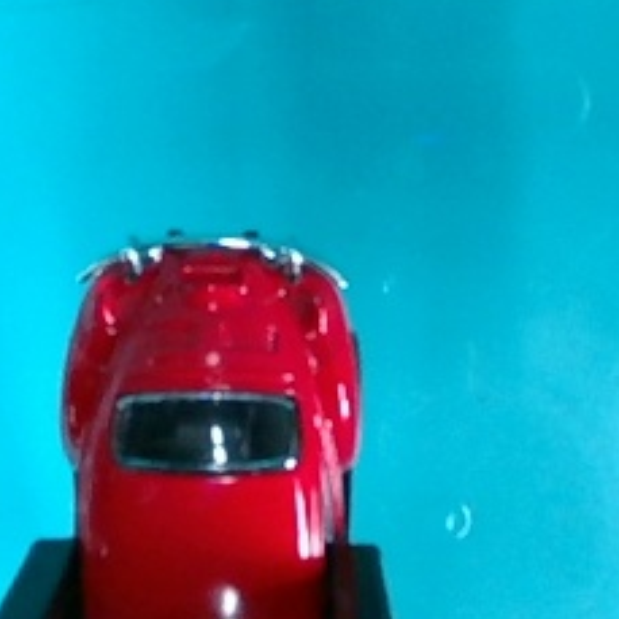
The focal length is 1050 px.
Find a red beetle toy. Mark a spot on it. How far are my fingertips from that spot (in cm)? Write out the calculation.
Where the fingertips would meet: at (210, 607), depth ≈ 16.4 cm
Red beetle toy: at (209, 382), depth ≈ 14.4 cm
Ahead = object depth - fingertip depth = 14.4 - 16.4 = -2.0 cm
Right of the fingertips ≈ 0.1 cm
Down from the fingertips ≈ -3.8 cm
Straight-line distance = √(ahead² + right² + down²) = √((-2.0)² + 0.1² + (-3.8)²) = 4.3 cm
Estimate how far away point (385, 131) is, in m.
0.205
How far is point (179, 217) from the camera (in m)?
0.214
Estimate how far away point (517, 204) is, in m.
0.205
